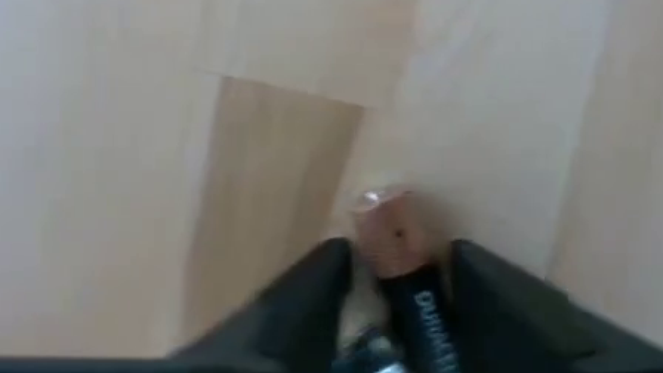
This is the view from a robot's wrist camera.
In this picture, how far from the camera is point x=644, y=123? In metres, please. I'd say 0.081 metres.
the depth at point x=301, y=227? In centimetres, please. That's 8.0 centimetres.
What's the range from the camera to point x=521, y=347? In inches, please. 2.7 inches from the camera.
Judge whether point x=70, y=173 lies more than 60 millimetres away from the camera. Yes.
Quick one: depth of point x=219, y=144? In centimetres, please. Looks like 7.7 centimetres.
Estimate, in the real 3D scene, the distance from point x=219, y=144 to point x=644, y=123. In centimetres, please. approx 7.3 centimetres
